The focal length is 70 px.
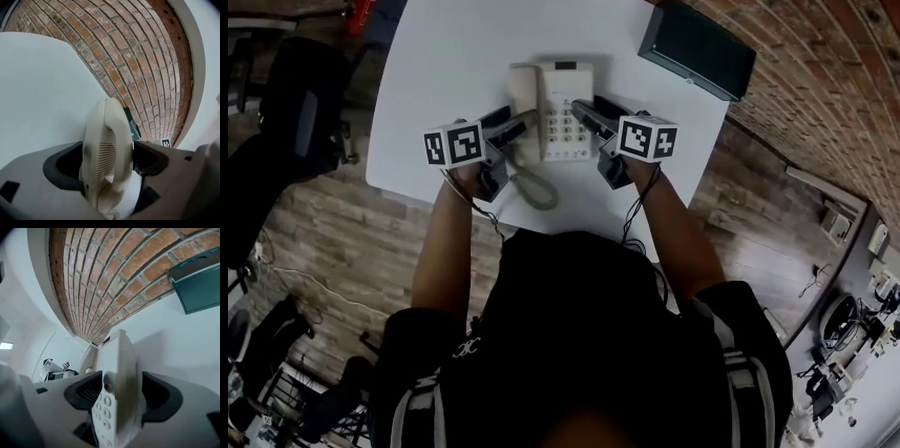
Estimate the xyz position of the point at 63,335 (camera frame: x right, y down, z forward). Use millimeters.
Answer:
(-1831, -91, 2493)

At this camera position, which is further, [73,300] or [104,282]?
[73,300]

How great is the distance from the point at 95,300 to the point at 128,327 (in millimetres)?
281

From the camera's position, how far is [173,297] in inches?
5.52

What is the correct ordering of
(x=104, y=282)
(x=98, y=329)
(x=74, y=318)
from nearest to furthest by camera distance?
(x=104, y=282), (x=98, y=329), (x=74, y=318)

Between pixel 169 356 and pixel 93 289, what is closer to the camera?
pixel 169 356

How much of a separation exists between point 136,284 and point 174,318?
188 mm

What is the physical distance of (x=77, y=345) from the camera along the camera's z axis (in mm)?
2601

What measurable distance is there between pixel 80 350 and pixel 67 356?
1.861ft

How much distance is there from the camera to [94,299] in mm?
412

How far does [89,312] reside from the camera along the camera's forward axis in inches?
23.45

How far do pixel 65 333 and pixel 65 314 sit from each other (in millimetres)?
1821

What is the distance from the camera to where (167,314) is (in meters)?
0.144

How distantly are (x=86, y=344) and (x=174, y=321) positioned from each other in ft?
9.203

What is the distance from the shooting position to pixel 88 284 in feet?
1.050

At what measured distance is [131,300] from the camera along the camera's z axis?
27.9cm

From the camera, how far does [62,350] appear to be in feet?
7.954

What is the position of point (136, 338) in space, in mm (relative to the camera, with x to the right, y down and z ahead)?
(96, 2, 231)

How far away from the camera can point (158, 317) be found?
17.3cm

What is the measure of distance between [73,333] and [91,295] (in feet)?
7.924

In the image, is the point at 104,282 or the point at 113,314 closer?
the point at 104,282

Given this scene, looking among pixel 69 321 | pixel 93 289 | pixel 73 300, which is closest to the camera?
pixel 93 289

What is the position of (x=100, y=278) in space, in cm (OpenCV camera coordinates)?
(-5.3, -27.4, 26.1)
